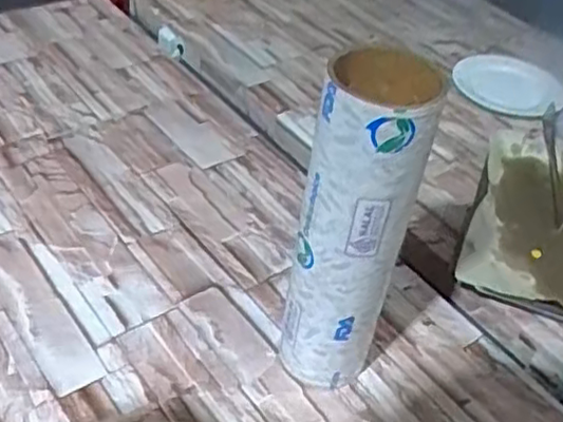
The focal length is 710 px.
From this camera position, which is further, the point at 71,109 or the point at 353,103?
the point at 71,109

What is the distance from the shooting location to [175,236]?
80.0 centimetres

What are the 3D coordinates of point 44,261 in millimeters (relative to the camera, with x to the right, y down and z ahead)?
(-252, 53, 752)

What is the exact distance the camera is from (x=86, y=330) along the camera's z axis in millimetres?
691

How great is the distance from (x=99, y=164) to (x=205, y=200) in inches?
5.71

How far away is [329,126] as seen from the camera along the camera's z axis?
1.630 feet

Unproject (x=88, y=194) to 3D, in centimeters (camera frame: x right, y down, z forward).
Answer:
(-23.0, -1.9, 84.2)

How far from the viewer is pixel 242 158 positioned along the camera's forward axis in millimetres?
910

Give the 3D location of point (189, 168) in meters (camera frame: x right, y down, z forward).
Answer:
(-0.117, -0.054, 0.903)

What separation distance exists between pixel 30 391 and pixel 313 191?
1.063ft

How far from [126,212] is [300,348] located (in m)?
0.301

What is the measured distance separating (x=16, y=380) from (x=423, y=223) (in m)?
0.489

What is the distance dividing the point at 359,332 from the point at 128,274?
0.269m

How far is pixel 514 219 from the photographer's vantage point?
2.873ft

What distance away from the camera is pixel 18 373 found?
0.653m

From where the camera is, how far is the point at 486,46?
1.246 meters

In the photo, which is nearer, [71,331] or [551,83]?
[71,331]

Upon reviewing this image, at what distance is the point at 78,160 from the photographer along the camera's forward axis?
888 millimetres

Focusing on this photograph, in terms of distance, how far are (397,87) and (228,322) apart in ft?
1.012

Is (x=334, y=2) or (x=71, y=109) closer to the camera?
(x=71, y=109)

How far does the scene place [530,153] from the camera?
3.167 feet

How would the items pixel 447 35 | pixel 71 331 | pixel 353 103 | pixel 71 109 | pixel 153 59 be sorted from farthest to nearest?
pixel 447 35
pixel 153 59
pixel 71 109
pixel 71 331
pixel 353 103

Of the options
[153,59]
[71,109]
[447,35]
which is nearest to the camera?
[71,109]
